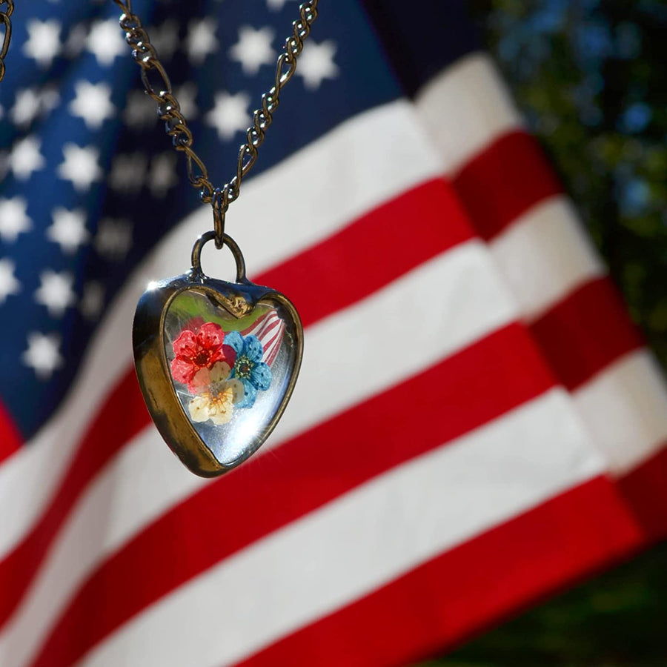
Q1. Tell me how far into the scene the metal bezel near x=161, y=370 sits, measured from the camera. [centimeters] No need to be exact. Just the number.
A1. 19

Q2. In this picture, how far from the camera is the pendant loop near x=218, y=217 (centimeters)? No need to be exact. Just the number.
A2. 20

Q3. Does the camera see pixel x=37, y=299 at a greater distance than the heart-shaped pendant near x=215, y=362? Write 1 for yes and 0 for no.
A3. 1

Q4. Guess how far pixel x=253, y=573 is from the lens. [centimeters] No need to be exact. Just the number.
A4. 29

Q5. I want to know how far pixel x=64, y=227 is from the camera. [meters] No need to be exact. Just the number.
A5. 0.28

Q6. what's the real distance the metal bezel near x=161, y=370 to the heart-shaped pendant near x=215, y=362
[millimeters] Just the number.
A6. 9

